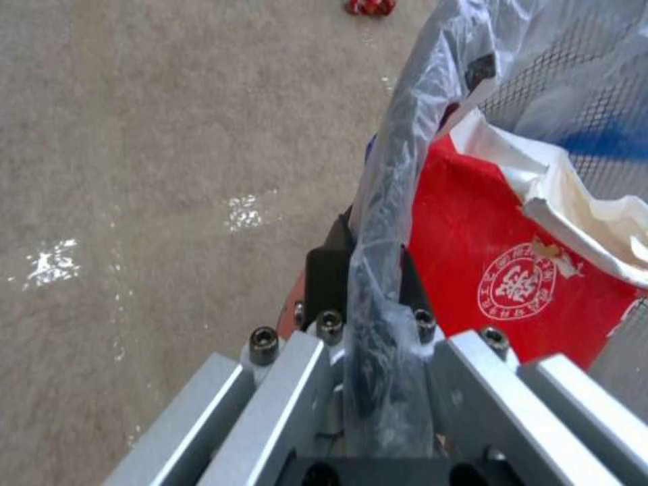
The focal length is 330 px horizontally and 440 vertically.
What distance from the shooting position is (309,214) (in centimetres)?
52.0

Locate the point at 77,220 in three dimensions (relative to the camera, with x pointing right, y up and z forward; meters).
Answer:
(-0.305, 0.019, 0.407)

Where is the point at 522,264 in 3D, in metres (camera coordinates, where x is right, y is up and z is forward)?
(0.091, -0.008, 0.149)

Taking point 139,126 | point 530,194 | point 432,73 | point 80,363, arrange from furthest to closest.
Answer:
point 139,126 → point 80,363 → point 530,194 → point 432,73

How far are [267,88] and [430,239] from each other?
1.697ft

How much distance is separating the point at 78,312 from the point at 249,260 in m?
0.20

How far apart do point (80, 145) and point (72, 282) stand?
15.5 centimetres

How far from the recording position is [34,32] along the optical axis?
1.611 ft

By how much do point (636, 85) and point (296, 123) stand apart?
1.617ft

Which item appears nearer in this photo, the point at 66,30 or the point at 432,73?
the point at 432,73

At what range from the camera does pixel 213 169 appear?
0.50 m

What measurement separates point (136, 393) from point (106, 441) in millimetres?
41

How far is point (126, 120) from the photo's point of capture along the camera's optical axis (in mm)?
482

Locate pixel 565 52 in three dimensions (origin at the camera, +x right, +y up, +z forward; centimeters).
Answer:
(10.5, 6.1, 14.0)

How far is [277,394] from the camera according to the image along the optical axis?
7.0cm

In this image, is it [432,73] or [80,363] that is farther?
[80,363]

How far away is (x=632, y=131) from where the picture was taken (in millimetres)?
151

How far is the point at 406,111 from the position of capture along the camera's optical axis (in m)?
0.10

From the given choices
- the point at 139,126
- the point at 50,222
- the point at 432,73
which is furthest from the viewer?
the point at 139,126

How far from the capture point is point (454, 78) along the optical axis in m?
0.11

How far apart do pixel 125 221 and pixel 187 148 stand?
4.88 inches

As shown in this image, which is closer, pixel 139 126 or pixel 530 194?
pixel 530 194

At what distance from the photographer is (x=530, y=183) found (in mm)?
141
